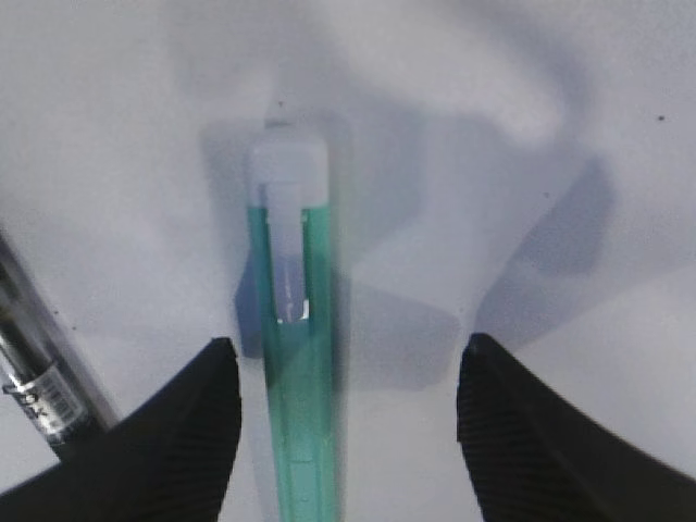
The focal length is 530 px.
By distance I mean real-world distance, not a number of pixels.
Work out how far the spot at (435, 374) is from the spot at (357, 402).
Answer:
Around 0.021 m, point to point.
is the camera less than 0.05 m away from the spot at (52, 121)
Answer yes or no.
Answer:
no
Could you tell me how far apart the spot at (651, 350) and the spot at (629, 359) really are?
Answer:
That's roughly 0.005 m.
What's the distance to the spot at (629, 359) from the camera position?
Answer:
Depth: 0.125 m.
